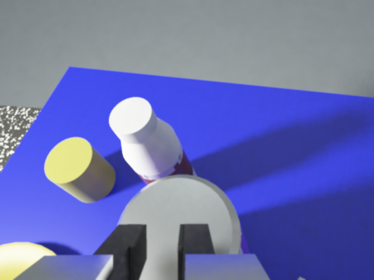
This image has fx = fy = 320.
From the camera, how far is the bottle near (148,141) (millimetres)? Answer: Somewhere near 217 mm.
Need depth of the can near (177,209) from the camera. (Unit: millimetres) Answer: 182 mm from the camera.
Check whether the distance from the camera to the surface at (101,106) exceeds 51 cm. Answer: No
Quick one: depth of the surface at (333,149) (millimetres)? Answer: 293 mm from the camera.
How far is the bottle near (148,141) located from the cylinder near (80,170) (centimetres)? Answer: Roughly 10.2 cm.
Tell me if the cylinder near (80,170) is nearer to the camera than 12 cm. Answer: No
